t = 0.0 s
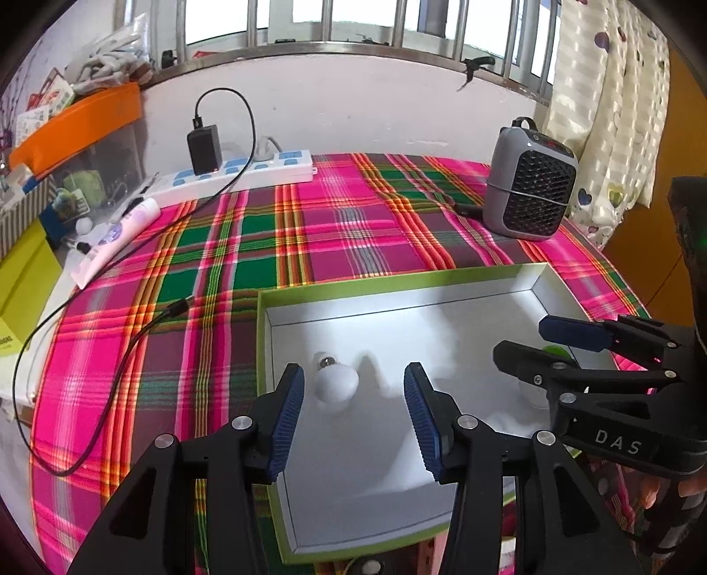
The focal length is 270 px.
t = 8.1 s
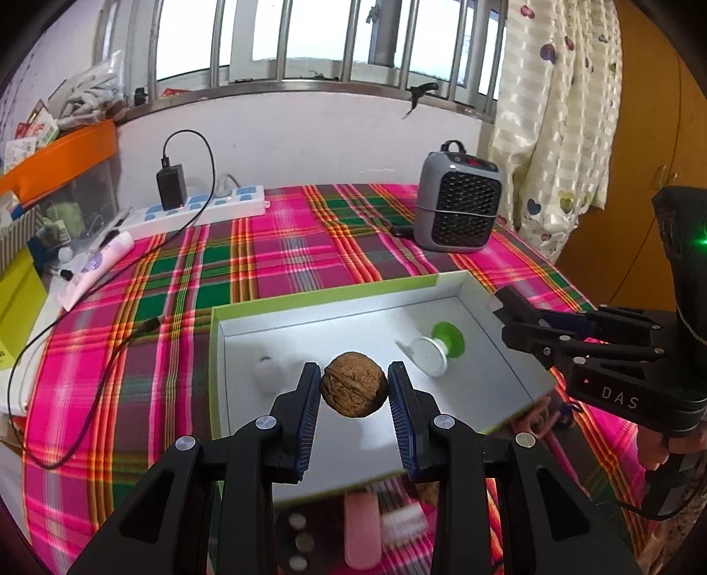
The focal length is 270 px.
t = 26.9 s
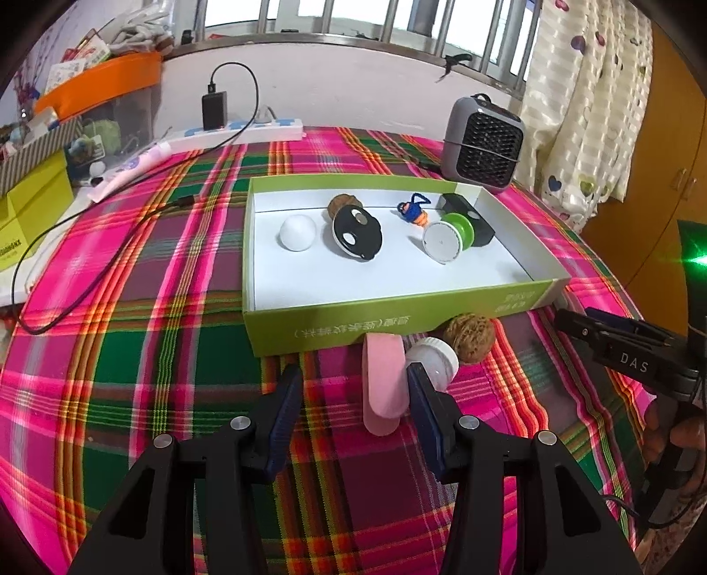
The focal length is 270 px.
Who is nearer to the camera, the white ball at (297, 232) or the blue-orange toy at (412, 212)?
The white ball is nearer the lens.
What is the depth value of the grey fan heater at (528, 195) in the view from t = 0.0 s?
The grey fan heater at (528, 195) in the view from t = 0.0 s sits about 231 mm away.
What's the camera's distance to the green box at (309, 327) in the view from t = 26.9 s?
I'd say 123 mm.
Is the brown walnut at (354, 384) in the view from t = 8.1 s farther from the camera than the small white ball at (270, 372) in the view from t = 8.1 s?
no
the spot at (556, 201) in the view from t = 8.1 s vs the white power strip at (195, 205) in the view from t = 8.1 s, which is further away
The spot at (556, 201) in the view from t = 8.1 s is the farther one.
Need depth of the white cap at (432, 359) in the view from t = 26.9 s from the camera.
Around 121 mm.
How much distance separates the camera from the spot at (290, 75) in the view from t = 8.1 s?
Approximately 418 mm.
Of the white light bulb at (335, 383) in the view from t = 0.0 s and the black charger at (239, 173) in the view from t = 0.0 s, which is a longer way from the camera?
The black charger.
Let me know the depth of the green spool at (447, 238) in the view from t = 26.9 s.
It's roughly 189 mm from the lens.
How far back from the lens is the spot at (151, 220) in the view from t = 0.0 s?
Somewhere near 264 mm.
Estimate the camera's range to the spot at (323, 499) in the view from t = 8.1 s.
It's about 121 mm away.
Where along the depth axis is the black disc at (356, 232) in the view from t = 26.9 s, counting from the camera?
It's about 187 mm away.
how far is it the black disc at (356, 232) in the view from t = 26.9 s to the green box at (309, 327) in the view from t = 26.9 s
About 90 mm apart.
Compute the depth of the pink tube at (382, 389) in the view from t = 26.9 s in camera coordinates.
The depth is 110 mm.
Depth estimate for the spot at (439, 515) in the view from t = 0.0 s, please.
106 mm.
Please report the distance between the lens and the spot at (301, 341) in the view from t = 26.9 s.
It's about 130 mm away.
